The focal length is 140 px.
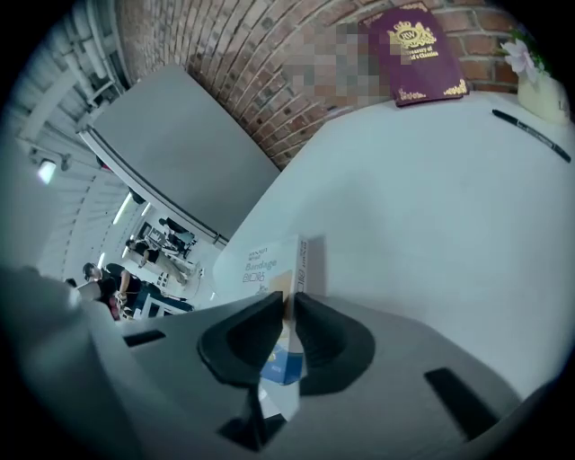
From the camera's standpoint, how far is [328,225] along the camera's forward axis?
6.42 inches

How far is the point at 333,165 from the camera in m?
0.228

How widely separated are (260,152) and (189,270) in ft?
12.169

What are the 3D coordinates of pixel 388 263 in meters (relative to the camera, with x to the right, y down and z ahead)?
(0.086, 0.033, 0.098)

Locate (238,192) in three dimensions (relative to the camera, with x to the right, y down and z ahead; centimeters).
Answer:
(-24.5, -16.1, 64.1)

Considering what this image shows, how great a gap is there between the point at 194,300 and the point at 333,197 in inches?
117.43

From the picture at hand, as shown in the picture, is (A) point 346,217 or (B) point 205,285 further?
(B) point 205,285

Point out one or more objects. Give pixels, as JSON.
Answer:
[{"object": "bandage box", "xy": [278, 269]}]

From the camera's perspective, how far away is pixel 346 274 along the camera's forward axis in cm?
11.7

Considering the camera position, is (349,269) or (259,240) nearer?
(349,269)

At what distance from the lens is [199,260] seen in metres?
2.970

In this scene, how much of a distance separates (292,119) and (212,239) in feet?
2.105

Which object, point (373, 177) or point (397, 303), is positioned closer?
point (397, 303)

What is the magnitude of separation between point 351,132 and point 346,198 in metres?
0.213

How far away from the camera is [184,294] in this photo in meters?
2.505

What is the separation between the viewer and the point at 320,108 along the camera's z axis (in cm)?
38.7

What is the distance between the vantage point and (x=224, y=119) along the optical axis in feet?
1.714

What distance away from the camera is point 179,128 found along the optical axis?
1.362ft
